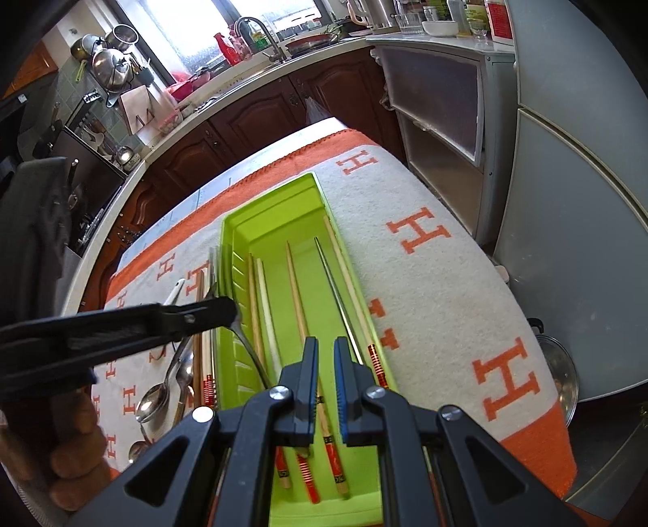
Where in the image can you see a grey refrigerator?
(575, 183)

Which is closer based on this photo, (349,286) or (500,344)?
(500,344)

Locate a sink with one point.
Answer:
[256,73]

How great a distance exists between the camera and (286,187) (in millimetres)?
257

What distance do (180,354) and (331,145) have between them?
0.37 m

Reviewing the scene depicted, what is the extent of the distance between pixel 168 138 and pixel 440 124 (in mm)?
1065

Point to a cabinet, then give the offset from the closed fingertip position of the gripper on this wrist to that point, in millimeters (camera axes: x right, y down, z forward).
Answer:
(438, 114), offset (345, -542, 445)

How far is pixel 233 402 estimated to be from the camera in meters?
0.16

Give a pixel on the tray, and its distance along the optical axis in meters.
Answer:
(267, 203), 0.266 meters

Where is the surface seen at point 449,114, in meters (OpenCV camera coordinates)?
(0.353, -0.467, 0.520)

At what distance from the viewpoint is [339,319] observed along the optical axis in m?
0.20

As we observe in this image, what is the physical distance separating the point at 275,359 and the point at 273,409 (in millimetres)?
135

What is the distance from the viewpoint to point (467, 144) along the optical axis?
51.8cm

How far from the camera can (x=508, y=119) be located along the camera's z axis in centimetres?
35.8

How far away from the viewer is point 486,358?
0.14 metres

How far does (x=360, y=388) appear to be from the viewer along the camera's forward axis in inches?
3.33

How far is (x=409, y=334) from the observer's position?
175 mm

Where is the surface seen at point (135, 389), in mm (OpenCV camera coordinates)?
(-274, 159, 254)

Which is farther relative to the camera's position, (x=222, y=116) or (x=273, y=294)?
(x=222, y=116)

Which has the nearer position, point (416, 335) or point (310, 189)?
point (416, 335)

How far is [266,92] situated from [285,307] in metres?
0.94

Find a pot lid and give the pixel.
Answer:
(561, 377)
